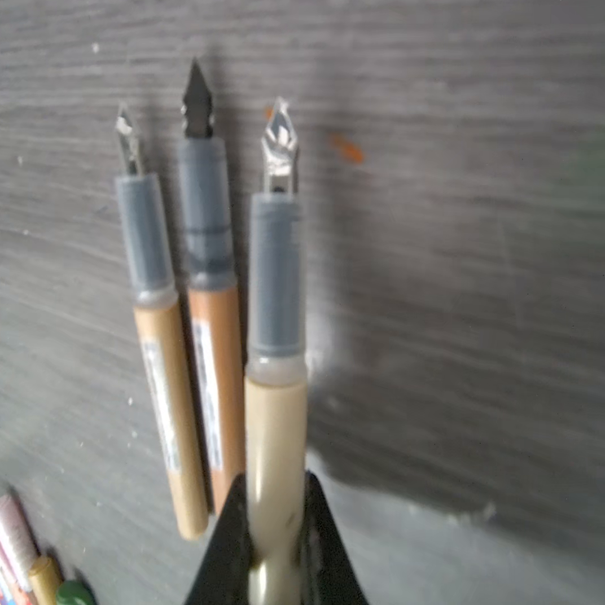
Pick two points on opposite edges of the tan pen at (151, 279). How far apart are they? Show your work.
Actual size ≈ 12.2 cm
Endpoints: (123, 106), (195, 538)
Apparent size = sqrt((195 - 123)^2 + (538 - 106)^2) = 438 px
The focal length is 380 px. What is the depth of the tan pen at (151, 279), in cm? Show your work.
Distance from the camera = focal length * actual size / apparent size = 380 * 12.2 / 438 = 10.6 cm
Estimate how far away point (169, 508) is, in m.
0.14
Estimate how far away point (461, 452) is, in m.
0.08
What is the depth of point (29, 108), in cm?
11.0
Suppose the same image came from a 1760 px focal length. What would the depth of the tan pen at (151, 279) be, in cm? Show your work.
Distance from the camera = focal length * actual size / apparent size = 1760 * 12.2 / 438 = 49.0 cm
